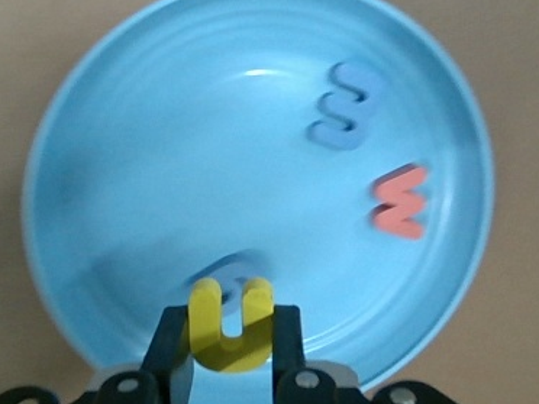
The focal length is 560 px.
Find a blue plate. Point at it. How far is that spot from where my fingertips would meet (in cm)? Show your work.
Where the fingertips would meet: at (231, 333), depth: about 16.4 cm
Blue plate: at (128, 187), depth: about 24.2 cm
Forward = object depth - fingertip depth = 24.2 - 16.4 = 7.8 cm
Right of the fingertips: about -5.0 cm
Down from the fingertips: about -3.5 cm
Straight-line distance = sqrt(forward^2 + right^2 + down^2) = sqrt(7.8^2 + (-5.0)^2 + (-3.5)^2) = 9.9 cm
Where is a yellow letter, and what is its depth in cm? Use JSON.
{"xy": [232, 355], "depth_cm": 14.6}
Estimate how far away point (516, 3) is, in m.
0.26
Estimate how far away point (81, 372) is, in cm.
26.4
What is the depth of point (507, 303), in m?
0.29
